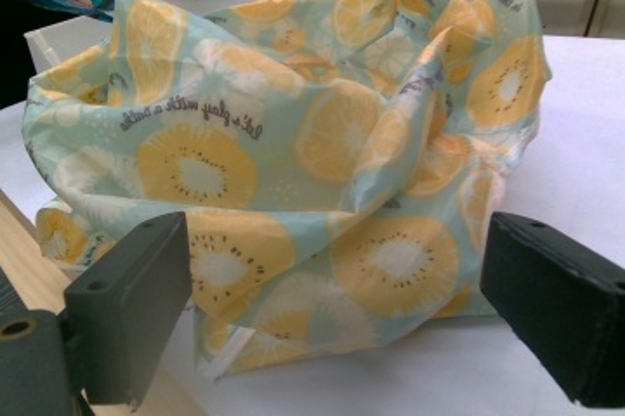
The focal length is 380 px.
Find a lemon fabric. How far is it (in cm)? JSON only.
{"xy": [322, 123], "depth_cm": 13.7}
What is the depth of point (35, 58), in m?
0.492
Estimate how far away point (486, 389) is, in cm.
15.8
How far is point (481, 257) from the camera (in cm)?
15.6
